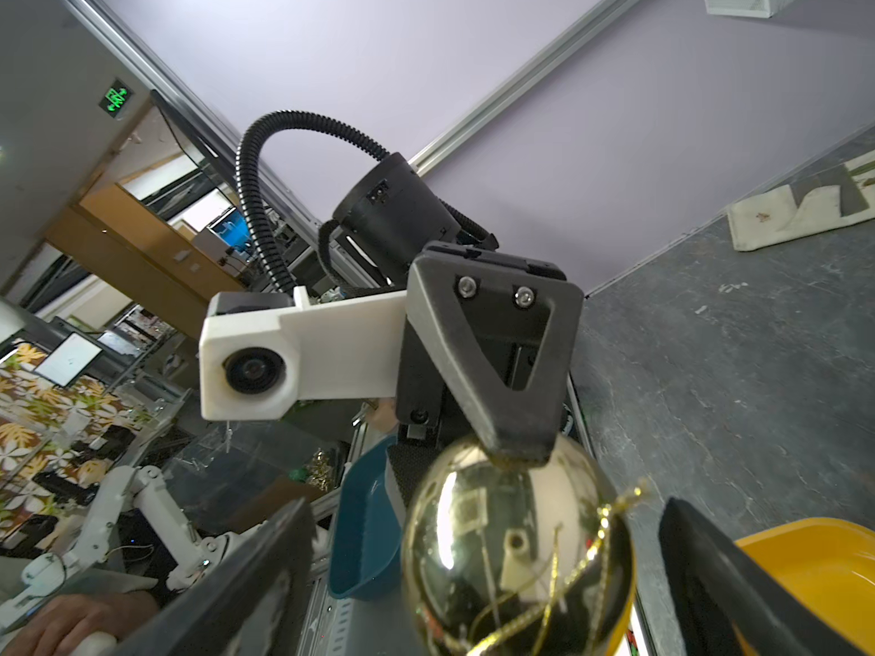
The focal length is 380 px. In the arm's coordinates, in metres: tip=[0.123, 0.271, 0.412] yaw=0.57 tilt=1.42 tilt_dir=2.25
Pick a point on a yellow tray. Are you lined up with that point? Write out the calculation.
Yellow tray: pixel (841, 568)
Going straight down, the gripper lands at: (486, 525)
Error right in the picture ≈ 0.101 m
Error up in the picture ≈ 0.091 m (as if seen from straight overhead; perspective puts the point's pixel below the landing spot)
Picture right, in the arm's axes = (cos(yaw), sin(yaw)) = (cos(0.57), sin(0.57)) = (0.842, 0.540)
Picture up, in the arm's axes = (-sin(yaw), cos(yaw)) = (-0.540, 0.842)
Move = error right × picture right + error up × picture up = 0.101 × (0.842, 0.540) + 0.091 × (-0.540, 0.842) = (0.036, 0.131) m
New position = tip + move = (0.123, 0.271) + (0.036, 0.131) = (0.159, 0.402) m
Distance to move = √(0.036² + 0.131²) = 0.136 m
Lined up (within 0.02 m)? 0.136 ≥ 0.02, so no
